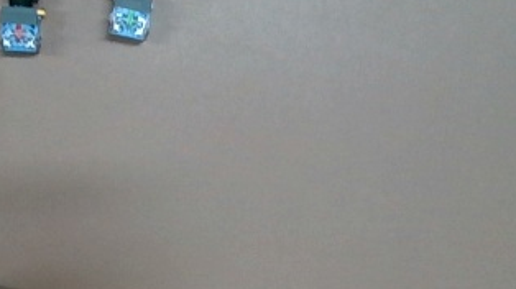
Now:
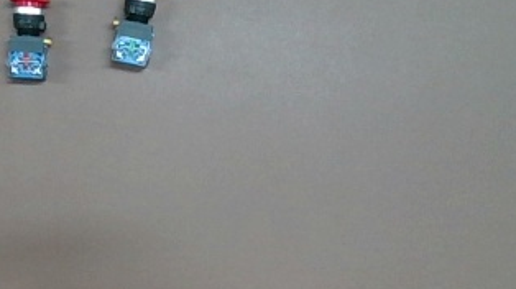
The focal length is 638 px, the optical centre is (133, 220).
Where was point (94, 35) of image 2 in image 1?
[90, 5]
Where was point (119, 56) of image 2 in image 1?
[116, 29]
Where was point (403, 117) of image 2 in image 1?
[409, 94]
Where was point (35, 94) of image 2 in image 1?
[28, 68]
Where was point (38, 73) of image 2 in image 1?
[31, 45]
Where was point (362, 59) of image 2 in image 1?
[369, 34]
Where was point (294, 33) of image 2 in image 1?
[300, 6]
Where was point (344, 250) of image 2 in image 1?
[345, 230]
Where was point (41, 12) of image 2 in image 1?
out of view
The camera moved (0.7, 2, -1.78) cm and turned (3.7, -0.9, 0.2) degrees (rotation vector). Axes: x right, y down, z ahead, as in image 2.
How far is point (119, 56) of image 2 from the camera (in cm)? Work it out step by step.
Same point in image 1: (116, 29)
Lens distortion: small
With the camera's turn undone = (116, 29) rotated by (-3.7, 0.9, -0.2) degrees = (126, 73)
Shift in y = 73 - 56 = 17 px
Pixels from centre = 73 - 220 = -147 px
Depth = (focal length × move down - pixels from centre × move ahead) / shift = (638 × 2 - (-147) × (-1.78)) / 17 = (1276 - 261.66) / 17 = 1014.34 / 17 = 59.7 cm
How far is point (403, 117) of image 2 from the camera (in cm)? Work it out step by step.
Same point in image 1: (409, 94)
Lens distortion: small
With the camera's turn undone = (409, 94) rotated by (-3.7, 0.9, -0.2) degrees = (418, 135)
Shift in y = 135 - 117 = 18 px
Pixels from centre = 135 - 220 = -85 px
Depth = (focal length × move down - pixels from centre × move ahead) / shift = (638 × 2 - (-85) × (-1.78)) / 18 = (1276 - 151.3) / 18 = 1124.7 / 18 = 62.5 cm
